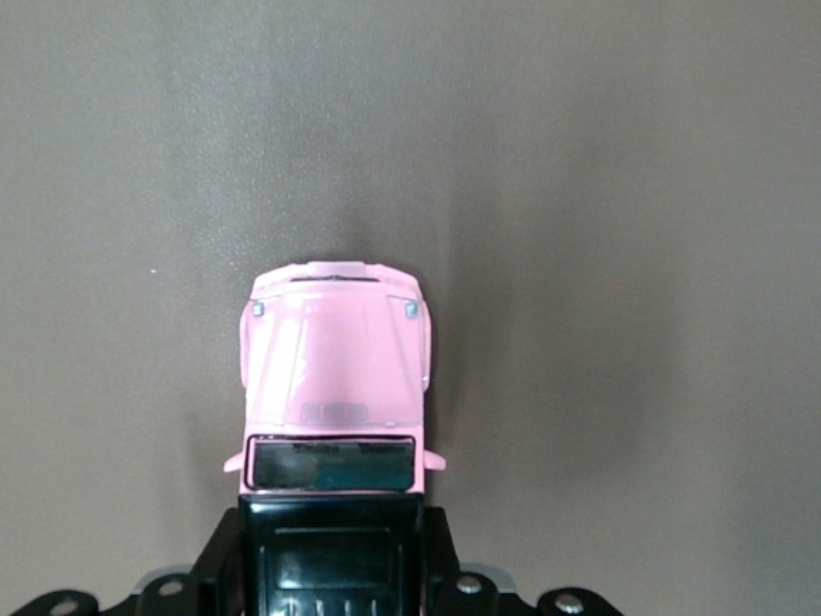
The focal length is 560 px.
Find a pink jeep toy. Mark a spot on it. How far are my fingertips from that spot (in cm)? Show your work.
Where the fingertips would meet: at (333, 535), depth ≈ 16.4 cm
Pink jeep toy: at (333, 333), depth ≈ 14.0 cm
Forward = object depth − fingertip depth = 14.0 − 16.4 = -2.4 cm
Right of the fingertips ≈ 0.1 cm
Down from the fingertips ≈ -6.0 cm
Distance = √(forward² + right² + down²) = √((-2.4)² + 0.1² + (-6.0)²) = 6.5 cm
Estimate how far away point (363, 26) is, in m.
0.153
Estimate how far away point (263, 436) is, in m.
0.138
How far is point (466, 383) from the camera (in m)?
0.171
